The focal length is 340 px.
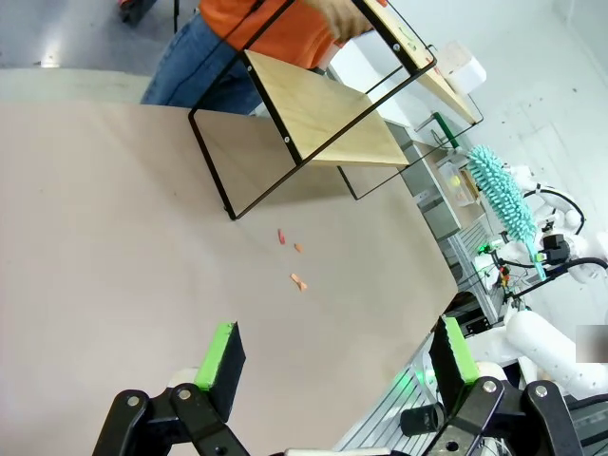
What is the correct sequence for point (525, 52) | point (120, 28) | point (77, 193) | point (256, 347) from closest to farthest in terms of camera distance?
point (77, 193) < point (256, 347) < point (120, 28) < point (525, 52)

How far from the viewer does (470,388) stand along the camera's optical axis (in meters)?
0.10

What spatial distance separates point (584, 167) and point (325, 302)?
10.920 ft

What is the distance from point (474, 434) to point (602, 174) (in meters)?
3.68

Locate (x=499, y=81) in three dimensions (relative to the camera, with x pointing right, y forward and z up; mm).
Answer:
(1826, 2717, 1597)

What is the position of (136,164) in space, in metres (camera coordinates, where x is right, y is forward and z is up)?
(-0.251, 0.441, 0.117)

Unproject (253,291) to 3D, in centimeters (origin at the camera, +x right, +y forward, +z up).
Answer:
(-8.6, 50.0, -6.7)

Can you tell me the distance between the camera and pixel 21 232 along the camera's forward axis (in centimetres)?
28.1

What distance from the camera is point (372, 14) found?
31.7 cm

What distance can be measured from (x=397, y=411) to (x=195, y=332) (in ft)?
2.03

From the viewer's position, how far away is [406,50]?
0.30 metres

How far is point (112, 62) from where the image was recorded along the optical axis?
1.41m

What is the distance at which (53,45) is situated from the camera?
44.70 inches

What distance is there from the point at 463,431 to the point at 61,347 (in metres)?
0.35

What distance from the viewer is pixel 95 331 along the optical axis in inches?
12.13

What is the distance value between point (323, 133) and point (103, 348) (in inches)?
15.80

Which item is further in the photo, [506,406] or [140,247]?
[140,247]

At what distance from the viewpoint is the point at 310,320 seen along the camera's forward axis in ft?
1.83

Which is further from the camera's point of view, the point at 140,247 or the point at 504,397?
the point at 140,247

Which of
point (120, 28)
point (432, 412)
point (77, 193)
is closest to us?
point (77, 193)

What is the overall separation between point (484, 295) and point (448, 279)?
39.31 inches

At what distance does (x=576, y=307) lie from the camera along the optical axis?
2867 mm

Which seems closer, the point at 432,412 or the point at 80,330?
the point at 80,330
